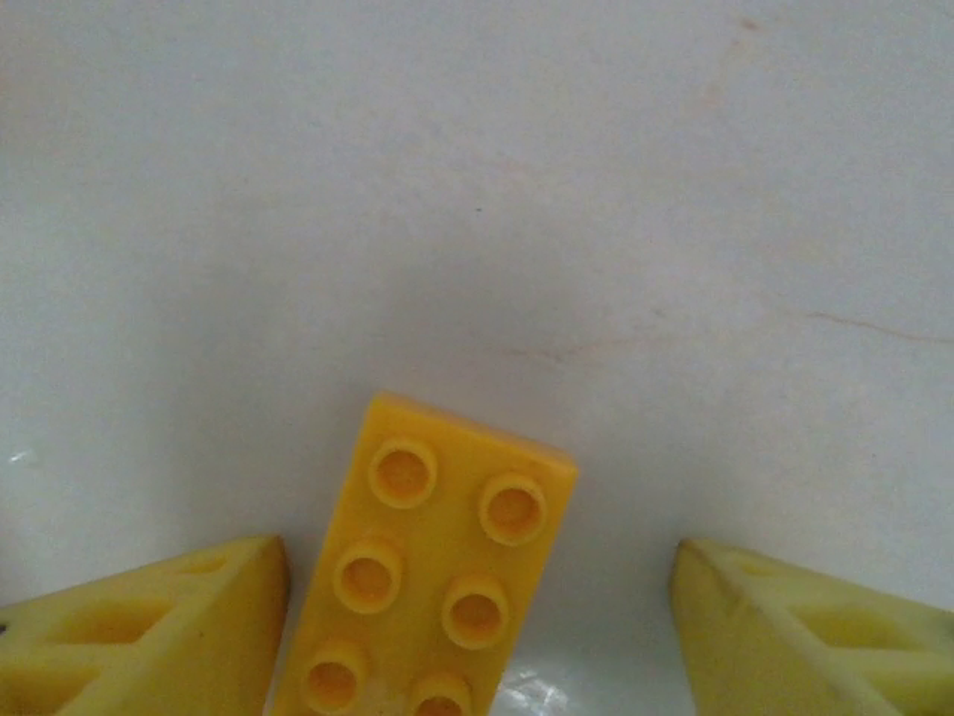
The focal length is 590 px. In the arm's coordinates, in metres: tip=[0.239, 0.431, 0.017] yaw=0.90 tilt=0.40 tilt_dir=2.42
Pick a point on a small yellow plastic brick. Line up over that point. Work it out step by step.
Small yellow plastic brick: at (433, 582)
Going straight down, the gripper lands at: (482, 567)
Gap right in the image ≈ -0.008 m
Gap up in the image ≈ 0.002 m
Image right, in the arm's axes = (cos(yaw), sin(yaw)) = (cos(0.90), sin(0.90)) = (0.622, 0.783)
Image up, in the arm's axes = (-sin(yaw), cos(yaw)) = (-0.783, 0.622)
Move = gap right · image right + gap up · image up = -0.008 · (0.622, 0.783) + 0.002 · (-0.783, 0.622) = (-0.007, -0.005) m
New position = tip + move = (0.239, 0.431) + (-0.007, -0.005) = (0.232, 0.426) m
Length of the move = √((-0.007)² + (-0.005)²) = 0.009 m
Lined up before the move (within 0.02 m)? 0.009 < 0.02, so yes
